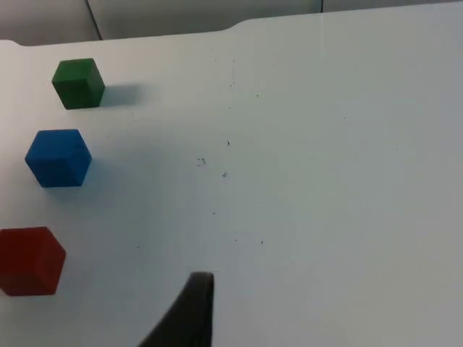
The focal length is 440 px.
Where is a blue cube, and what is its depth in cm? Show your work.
Position in the image: (58, 157)
Edges: (25, 159), (91, 157)
Apparent span = sqrt((91 - 25)^2 + (159 - 157)^2) = 66 px
Physical span ≈ 7.8 cm
Distance from the camera = focal length * physical span / apparent span = 440 * 7.8 / 66 = 52.0 cm
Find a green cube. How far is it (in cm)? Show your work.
Position in the image: (77, 82)
Edges: (53, 86), (103, 81)
Apparent span = sqrt((103 - 53)^2 + (86 - 81)^2) = 50 px
Physical span ≈ 7.0 cm
Distance from the camera = focal length * physical span / apparent span = 440 * 7.0 / 50 = 61.6 cm
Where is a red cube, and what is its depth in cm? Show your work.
Position in the image: (32, 256)
Edges: (32, 228), (32, 295)
Apparent span = 295 - 228 = 67 px
Physical span ≈ 6.7 cm
Distance from the camera = focal length * physical span / apparent span = 440 * 6.7 / 67 = 44.0 cm
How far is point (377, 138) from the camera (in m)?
0.54
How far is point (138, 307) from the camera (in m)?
0.43
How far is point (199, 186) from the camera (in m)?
0.52
